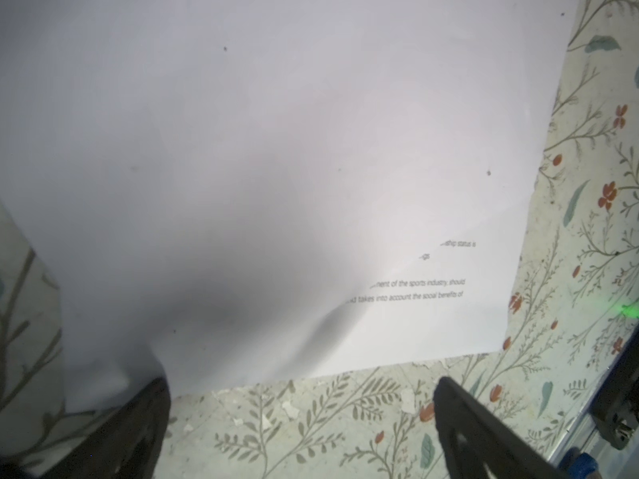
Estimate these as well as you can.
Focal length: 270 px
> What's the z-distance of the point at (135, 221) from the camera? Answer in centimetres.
8.1 centimetres
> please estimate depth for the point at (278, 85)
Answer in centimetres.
9.2 centimetres
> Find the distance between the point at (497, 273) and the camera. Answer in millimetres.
159 millimetres
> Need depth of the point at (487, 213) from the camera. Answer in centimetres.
14.7 centimetres
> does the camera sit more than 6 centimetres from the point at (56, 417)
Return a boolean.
true
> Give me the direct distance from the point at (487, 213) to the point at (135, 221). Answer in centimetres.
16.0 centimetres
